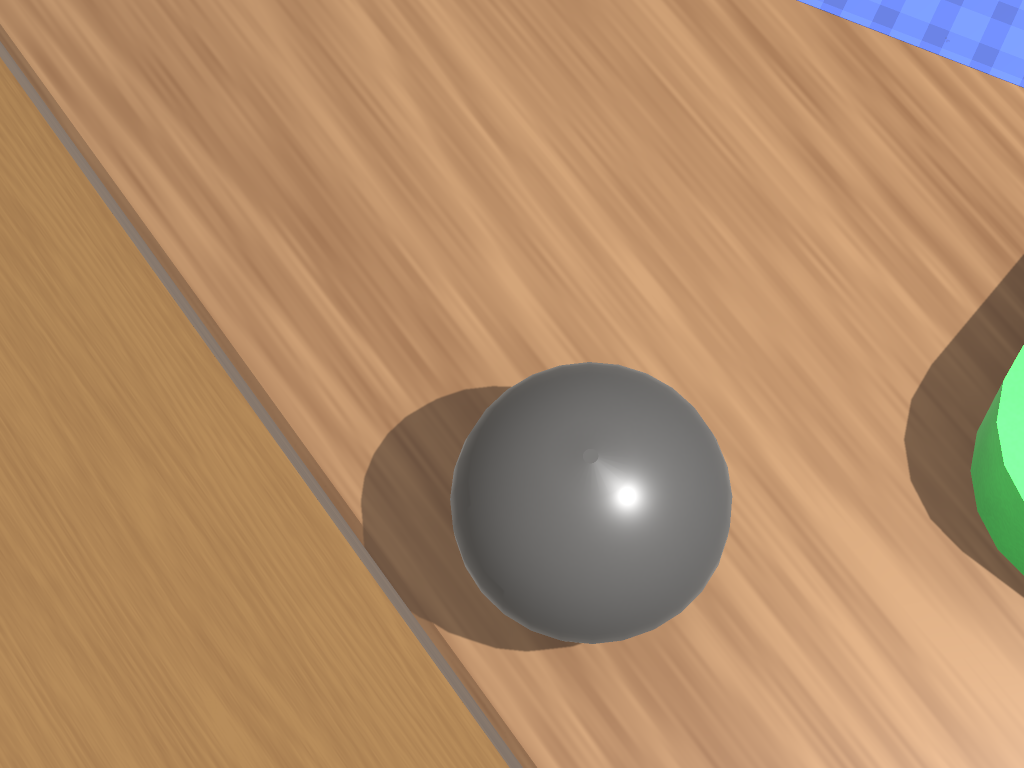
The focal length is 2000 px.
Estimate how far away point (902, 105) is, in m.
0.414
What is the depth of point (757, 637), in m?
0.374
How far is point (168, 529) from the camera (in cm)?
108.6
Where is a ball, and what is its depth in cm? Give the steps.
Location: (591, 503)
Opposite edges: (492, 404), (690, 602)
Size in the image = sqrt((690 - 492)^2 + (602 - 404)^2) = 280 px
Actual size ≈ 4.9 cm
Depth = focal length * actual size / size in the image = 2000 * 4.9 / 280 = 35.0 cm
